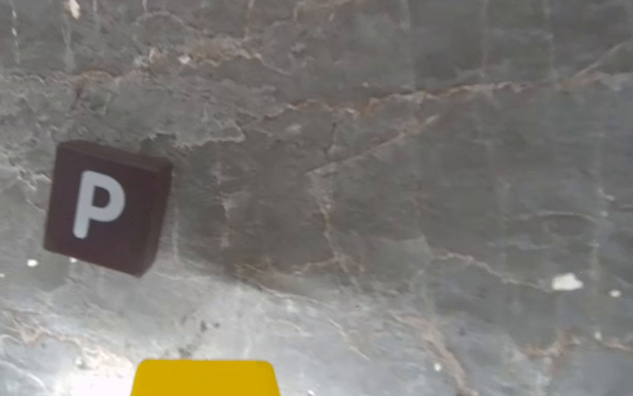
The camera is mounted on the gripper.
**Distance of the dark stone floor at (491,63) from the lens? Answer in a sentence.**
In camera coordinates, the dark stone floor at (491,63) has a depth of 12.6 centimetres.

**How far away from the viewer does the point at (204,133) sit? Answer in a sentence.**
In this image, the depth of the point at (204,133) is roughly 12.2 centimetres.

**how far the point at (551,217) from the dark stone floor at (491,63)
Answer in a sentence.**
The vector from the point at (551,217) to the dark stone floor at (491,63) has a length of 4.1 centimetres.

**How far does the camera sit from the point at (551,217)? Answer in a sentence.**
From the viewpoint of this photo, the point at (551,217) is 13.4 centimetres away.

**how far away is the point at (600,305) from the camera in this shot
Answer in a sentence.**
Measured from the camera, the point at (600,305) is 13.9 centimetres away.

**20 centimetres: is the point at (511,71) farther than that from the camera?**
nope

